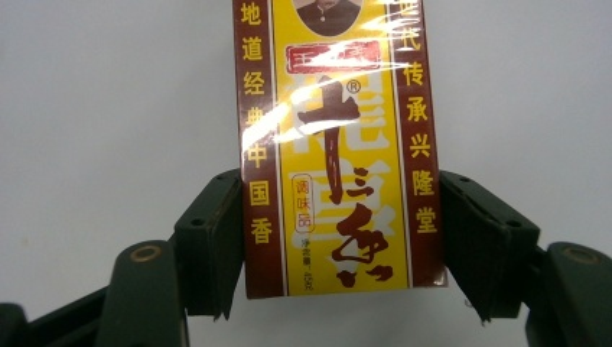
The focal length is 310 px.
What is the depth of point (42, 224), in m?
0.138
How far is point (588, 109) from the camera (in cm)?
12.3
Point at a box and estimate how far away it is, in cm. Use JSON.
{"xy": [342, 230], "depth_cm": 8.1}
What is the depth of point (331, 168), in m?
0.082
